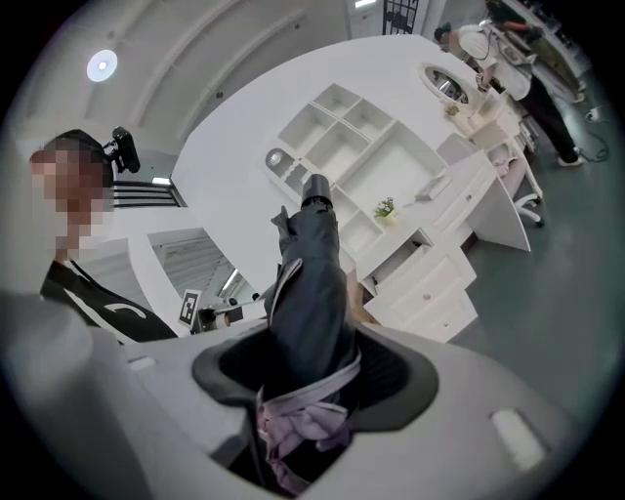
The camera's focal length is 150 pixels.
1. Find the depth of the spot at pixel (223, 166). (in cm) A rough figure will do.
It's about 154 cm away.
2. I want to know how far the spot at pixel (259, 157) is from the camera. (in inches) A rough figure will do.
44 in from the camera.
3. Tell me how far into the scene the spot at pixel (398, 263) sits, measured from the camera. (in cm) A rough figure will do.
Depth: 102 cm.
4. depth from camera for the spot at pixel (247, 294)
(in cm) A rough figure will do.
About 422 cm from the camera.
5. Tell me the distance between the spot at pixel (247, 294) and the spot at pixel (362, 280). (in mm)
About 4335 mm, straight-line.
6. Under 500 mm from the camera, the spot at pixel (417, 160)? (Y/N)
N
